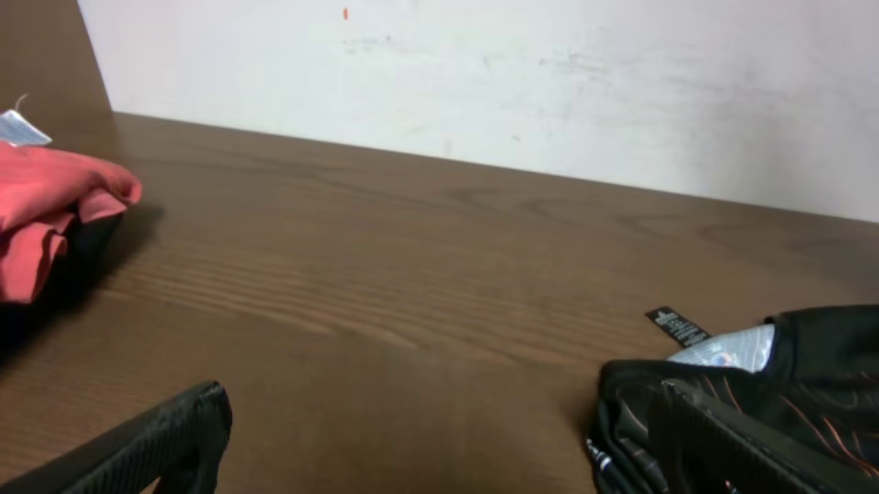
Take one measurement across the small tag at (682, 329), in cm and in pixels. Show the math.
True span ≈ 4.1 cm
Edges: (658, 309), (698, 342)
Span in pixels = √((698 − 658)² + (342 − 309)²) = 52 px
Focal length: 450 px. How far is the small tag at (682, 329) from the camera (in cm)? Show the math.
Distance = focal length × true span / span in pixels = 450 × 4.1 / 52 = 35.5 cm
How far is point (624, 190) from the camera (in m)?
0.595
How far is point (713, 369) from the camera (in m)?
0.314
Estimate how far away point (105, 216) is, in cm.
34.0
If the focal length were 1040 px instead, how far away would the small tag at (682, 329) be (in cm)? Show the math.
Distance = focal length × true span / span in pixels = 1040 × 4.1 / 52 = 82.0 cm
